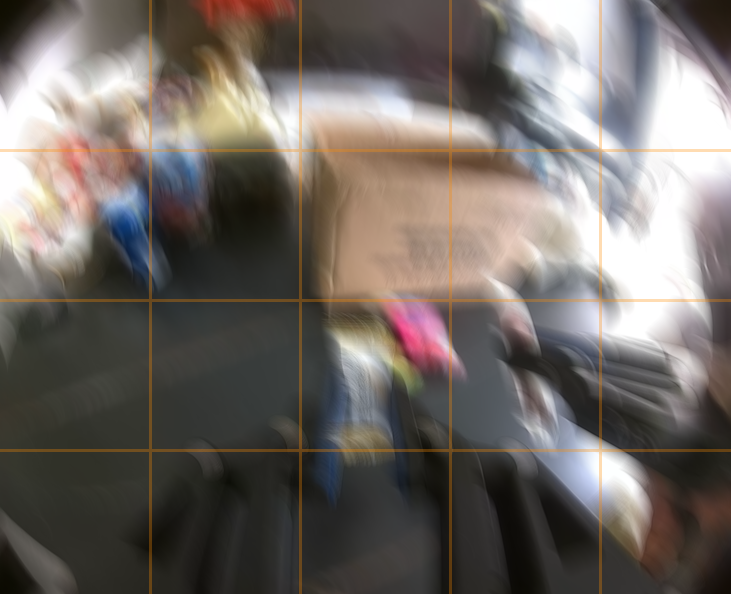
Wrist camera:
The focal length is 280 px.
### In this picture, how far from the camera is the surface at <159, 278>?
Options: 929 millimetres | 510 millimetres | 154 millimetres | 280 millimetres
280 millimetres

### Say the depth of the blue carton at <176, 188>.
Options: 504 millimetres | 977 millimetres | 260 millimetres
260 millimetres

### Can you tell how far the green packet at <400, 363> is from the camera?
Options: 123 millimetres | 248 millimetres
248 millimetres

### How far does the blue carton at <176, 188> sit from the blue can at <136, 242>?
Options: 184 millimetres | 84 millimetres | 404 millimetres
84 millimetres

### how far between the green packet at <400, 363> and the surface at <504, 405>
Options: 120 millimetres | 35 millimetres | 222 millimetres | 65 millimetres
120 millimetres

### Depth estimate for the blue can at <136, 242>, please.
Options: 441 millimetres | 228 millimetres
228 millimetres

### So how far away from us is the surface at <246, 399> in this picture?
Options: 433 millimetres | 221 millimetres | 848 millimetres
221 millimetres

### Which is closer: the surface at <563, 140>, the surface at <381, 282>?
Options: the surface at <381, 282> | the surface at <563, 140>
the surface at <381, 282>

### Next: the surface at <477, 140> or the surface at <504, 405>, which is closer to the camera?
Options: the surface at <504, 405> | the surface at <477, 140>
the surface at <504, 405>

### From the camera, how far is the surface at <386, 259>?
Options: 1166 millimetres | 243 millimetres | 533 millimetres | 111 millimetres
243 millimetres

